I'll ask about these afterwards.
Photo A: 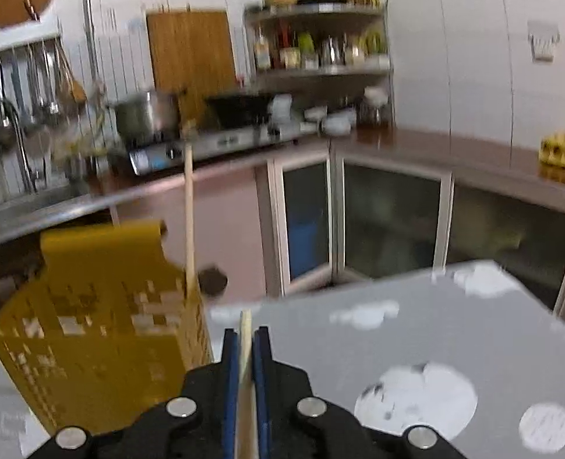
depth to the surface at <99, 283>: 9.9 in
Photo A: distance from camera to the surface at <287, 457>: 2.6 in
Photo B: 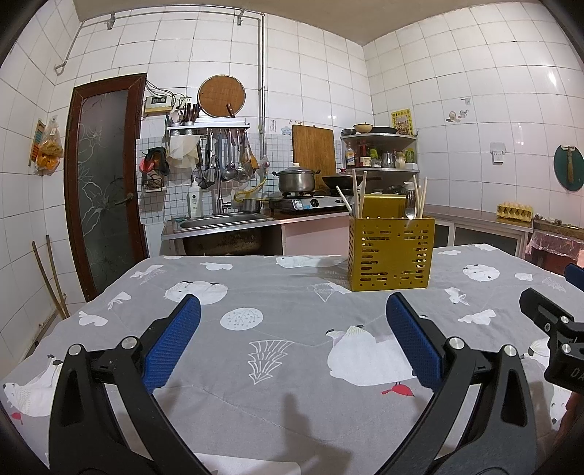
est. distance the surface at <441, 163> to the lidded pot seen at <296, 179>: 53.6 in
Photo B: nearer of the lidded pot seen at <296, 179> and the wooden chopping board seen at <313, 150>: the lidded pot
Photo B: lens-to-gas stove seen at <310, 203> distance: 52.5 in
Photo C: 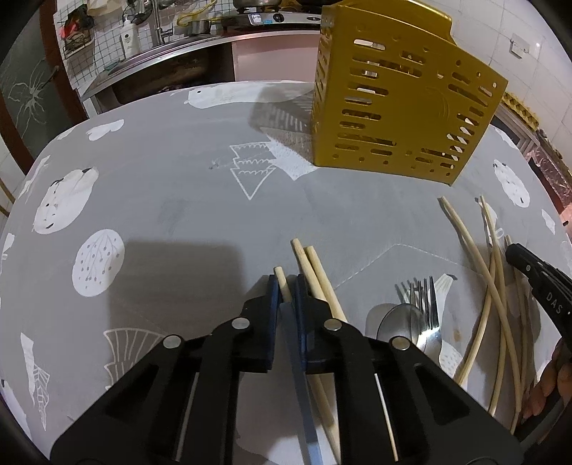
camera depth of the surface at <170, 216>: 5.7 in
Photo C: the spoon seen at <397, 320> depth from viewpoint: 4.4 in
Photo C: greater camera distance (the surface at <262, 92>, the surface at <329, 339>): the surface at <262, 92>
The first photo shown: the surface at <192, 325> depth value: 8.7 in
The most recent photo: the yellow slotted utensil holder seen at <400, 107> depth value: 4.9 in
